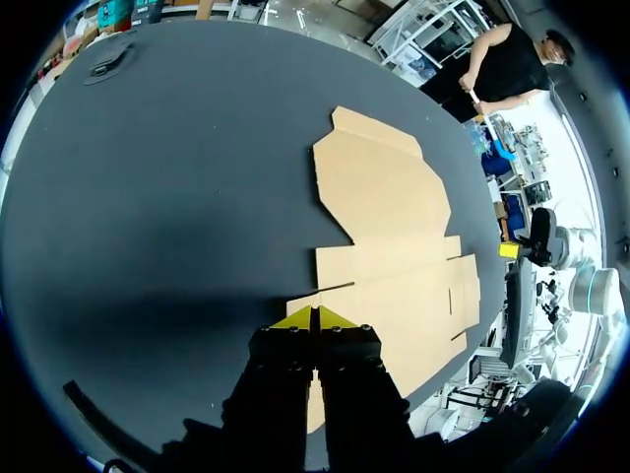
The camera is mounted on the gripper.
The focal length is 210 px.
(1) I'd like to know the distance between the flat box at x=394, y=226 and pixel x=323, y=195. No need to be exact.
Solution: ~10 centimeters
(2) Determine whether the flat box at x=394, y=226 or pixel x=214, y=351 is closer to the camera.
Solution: pixel x=214, y=351
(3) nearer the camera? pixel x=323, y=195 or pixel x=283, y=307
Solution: Pixel x=283, y=307 sits closer.
